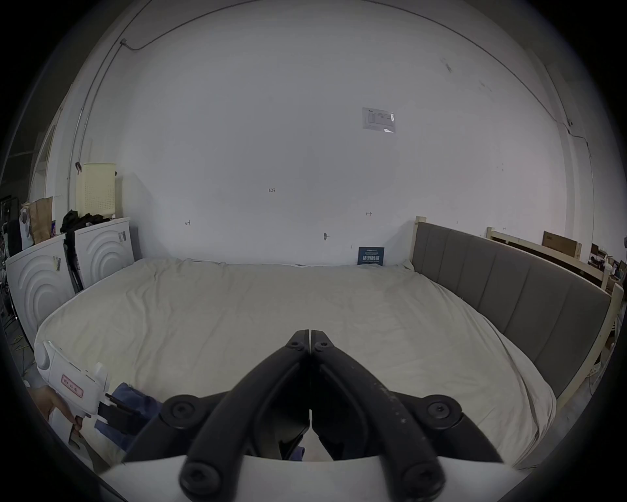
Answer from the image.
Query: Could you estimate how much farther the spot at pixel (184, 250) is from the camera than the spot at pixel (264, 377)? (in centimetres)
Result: 111.0 cm
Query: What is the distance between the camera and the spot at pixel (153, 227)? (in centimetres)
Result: 112.7 cm
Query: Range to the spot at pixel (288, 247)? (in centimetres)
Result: 117.1 cm
